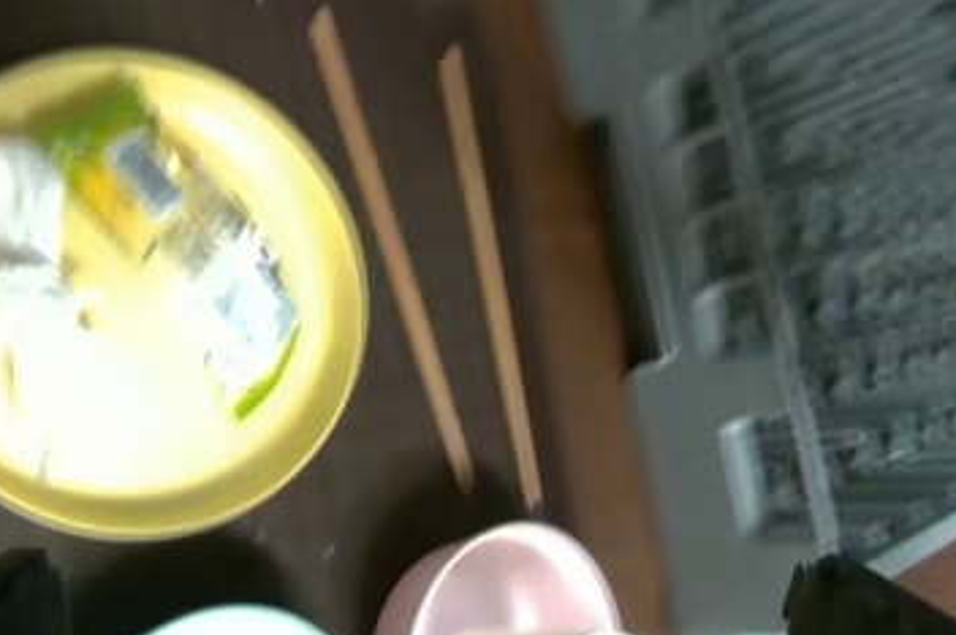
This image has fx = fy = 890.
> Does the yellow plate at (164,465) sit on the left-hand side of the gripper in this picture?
yep
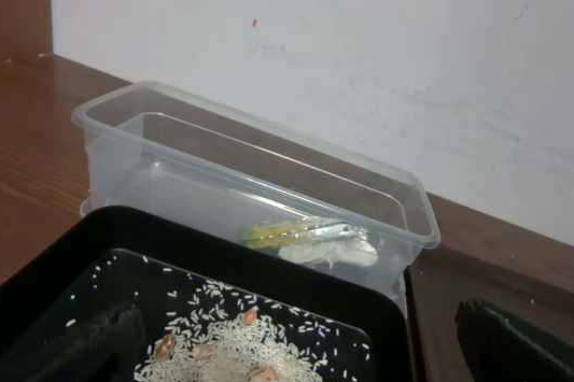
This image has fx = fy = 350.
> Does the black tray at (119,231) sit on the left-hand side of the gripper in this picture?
yep
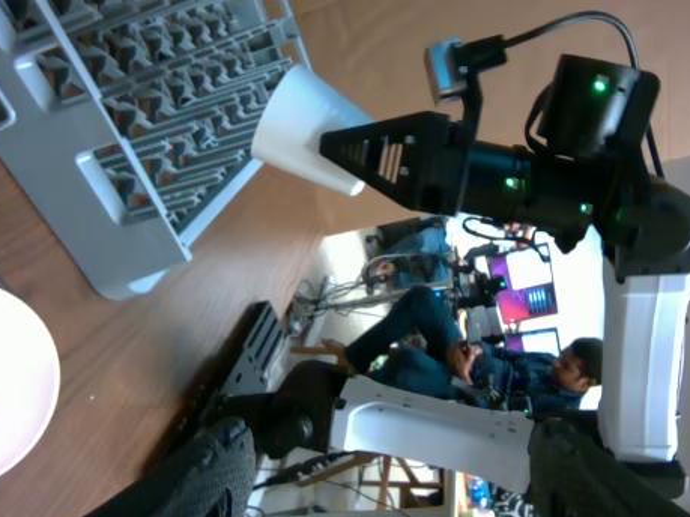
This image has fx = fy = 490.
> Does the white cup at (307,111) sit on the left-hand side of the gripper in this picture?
yep
